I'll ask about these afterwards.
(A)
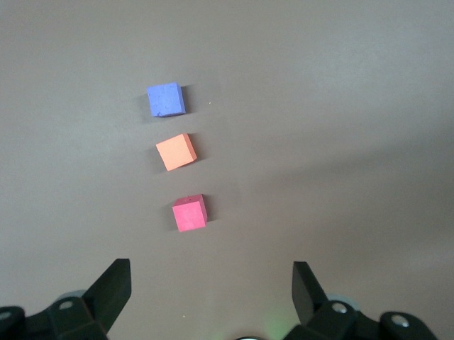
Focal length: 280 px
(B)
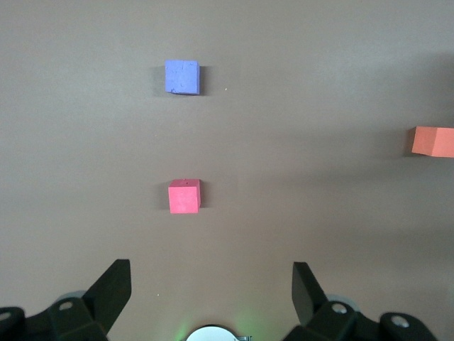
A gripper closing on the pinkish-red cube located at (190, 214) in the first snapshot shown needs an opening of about 69 mm.
